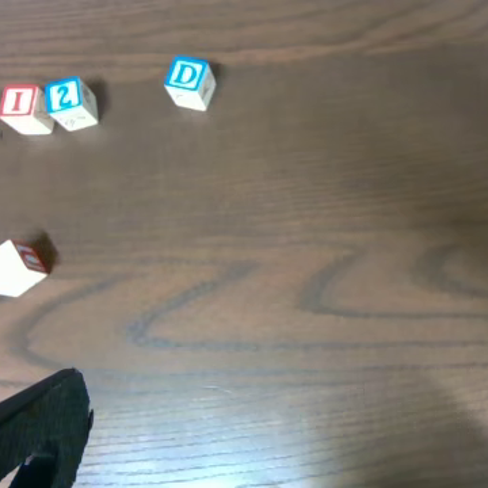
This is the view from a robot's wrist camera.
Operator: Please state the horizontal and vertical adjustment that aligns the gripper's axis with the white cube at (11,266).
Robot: left 8.7 inches; down 3.4 inches
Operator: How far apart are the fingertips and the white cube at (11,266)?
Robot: 12.8 inches
